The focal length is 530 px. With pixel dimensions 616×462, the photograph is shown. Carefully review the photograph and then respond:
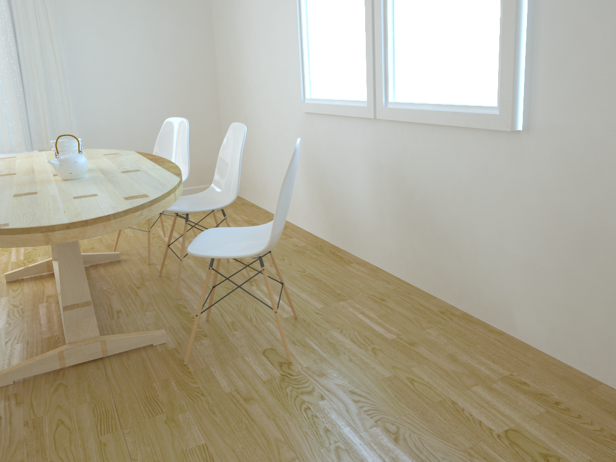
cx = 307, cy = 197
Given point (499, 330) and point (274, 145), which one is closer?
point (499, 330)

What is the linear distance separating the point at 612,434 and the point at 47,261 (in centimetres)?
311

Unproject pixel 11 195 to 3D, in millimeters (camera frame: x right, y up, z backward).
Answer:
(-1237, 7, -2219)

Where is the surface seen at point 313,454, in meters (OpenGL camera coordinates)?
(0.02, -0.81, -1.67)

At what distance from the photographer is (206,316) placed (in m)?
2.67

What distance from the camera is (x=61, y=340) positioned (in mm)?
2500

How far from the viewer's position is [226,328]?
99.9 inches

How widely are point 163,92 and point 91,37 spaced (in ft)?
2.56

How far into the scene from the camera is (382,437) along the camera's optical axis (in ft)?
5.68

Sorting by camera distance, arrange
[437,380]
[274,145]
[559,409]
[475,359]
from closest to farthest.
[559,409], [437,380], [475,359], [274,145]

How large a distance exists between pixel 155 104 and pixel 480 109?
3.63m

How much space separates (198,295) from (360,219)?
42.6 inches

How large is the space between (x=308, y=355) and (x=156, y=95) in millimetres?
3585

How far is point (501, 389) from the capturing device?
1.95 meters

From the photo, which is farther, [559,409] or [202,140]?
[202,140]

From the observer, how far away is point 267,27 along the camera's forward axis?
4.10 m

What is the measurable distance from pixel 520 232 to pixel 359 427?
3.38 ft

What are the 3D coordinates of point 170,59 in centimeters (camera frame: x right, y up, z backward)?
(-131, 132, -509)

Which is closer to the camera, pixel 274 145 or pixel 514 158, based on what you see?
pixel 514 158

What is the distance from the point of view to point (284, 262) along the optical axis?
3.37 meters

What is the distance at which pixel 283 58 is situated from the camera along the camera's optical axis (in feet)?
12.9

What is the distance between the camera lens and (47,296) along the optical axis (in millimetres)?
3018

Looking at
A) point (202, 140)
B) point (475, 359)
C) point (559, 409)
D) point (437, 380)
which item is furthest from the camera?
point (202, 140)
